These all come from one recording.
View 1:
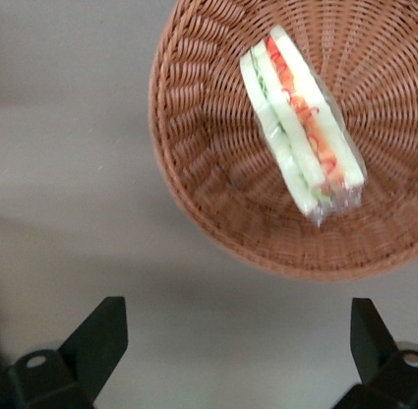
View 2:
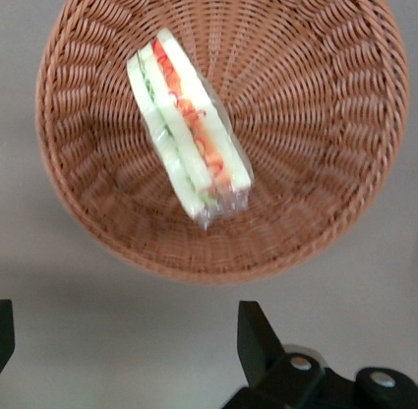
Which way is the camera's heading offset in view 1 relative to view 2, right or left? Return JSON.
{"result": "left"}
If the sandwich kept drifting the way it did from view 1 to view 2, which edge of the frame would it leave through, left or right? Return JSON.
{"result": "left"}
